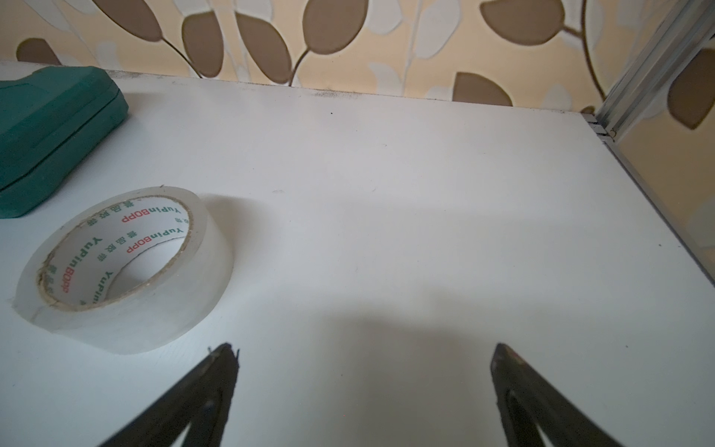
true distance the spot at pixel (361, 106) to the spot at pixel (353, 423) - 0.348 metres
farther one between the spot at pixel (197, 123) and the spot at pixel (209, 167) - the spot at pixel (197, 123)
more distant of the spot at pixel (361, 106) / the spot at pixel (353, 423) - the spot at pixel (361, 106)
